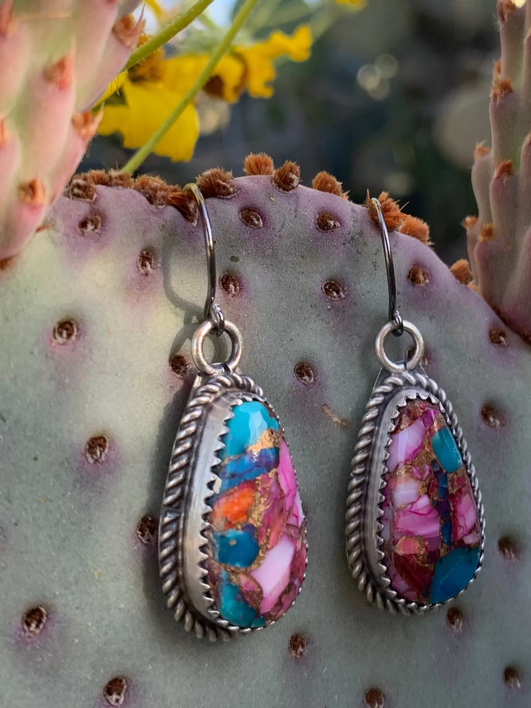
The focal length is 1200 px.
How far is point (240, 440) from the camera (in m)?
0.107
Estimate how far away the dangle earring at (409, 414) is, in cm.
11.9
